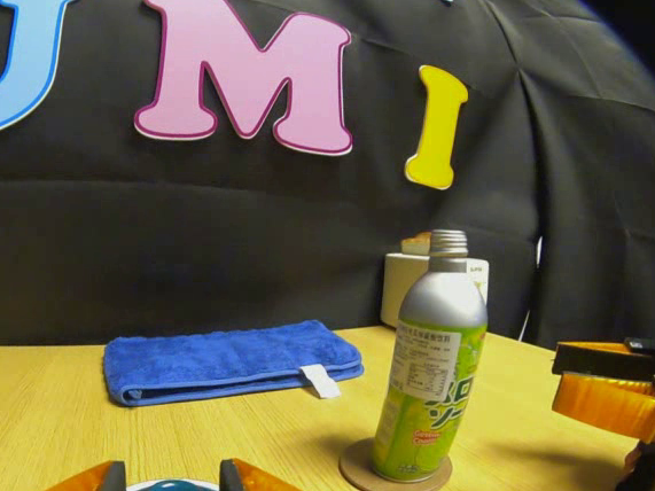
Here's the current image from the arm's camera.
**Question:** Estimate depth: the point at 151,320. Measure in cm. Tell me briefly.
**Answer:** Measured from the camera, the point at 151,320 is 47 cm away.

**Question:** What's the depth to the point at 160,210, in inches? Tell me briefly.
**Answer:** Relative to the camera, the point at 160,210 sits at a depth of 18 in.

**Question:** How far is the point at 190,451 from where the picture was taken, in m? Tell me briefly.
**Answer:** From where the picture was taken, the point at 190,451 is about 0.22 m away.

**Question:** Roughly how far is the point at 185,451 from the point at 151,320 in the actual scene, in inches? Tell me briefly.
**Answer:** Between the point at 185,451 and the point at 151,320, the distance is 11 in.

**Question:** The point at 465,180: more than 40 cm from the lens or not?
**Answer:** Yes.

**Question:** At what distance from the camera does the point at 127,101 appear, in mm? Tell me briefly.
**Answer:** In this image, the depth of the point at 127,101 is roughly 407 mm.

